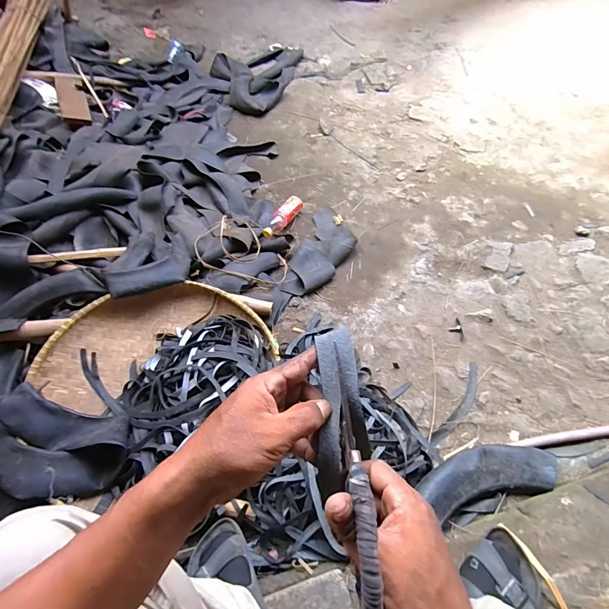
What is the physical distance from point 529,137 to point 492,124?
5.56 inches

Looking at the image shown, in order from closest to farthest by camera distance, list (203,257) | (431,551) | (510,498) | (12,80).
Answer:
1. (431,551)
2. (510,498)
3. (203,257)
4. (12,80)

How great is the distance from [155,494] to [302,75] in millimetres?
1785

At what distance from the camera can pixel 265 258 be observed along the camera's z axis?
1113 mm

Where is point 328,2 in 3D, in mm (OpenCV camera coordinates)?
(125, -1569, 1900)

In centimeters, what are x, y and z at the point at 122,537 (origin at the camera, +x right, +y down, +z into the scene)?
(-12.8, 16.4, 25.7)

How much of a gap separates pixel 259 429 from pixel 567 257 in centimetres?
109.7

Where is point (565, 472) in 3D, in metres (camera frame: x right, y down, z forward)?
(0.536, 0.346, 0.750)

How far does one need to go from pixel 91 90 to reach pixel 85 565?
1.641 meters

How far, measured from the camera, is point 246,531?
72.9cm

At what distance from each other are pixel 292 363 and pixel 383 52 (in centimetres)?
184.7

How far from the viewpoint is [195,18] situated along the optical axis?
6.259 feet

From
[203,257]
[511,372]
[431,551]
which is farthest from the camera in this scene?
[203,257]

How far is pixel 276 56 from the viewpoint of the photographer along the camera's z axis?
1.675 meters

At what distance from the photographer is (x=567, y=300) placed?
956 mm

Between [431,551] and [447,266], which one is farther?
[447,266]

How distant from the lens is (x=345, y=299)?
3.479 feet

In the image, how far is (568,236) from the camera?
3.512 ft

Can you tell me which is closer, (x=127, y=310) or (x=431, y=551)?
(x=431, y=551)

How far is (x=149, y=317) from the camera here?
92.9 cm

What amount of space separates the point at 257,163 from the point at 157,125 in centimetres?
39.3

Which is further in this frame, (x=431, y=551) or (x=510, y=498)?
(x=510, y=498)

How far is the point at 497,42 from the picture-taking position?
62.78 inches
